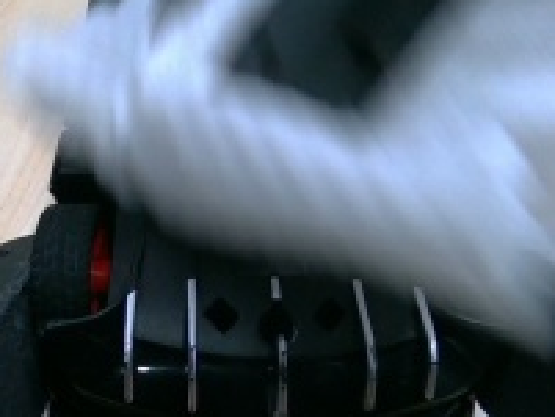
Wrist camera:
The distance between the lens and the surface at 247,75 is 6.7 centimeters.
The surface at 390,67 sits 7.4 centimeters from the camera.
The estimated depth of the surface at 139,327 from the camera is 7.2 centimeters.
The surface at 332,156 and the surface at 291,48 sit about 1.4 centimeters from each other.
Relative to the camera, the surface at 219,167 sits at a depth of 6.3 centimeters.
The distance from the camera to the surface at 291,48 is 6.8 centimeters.
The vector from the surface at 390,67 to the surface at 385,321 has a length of 3.1 centimeters.
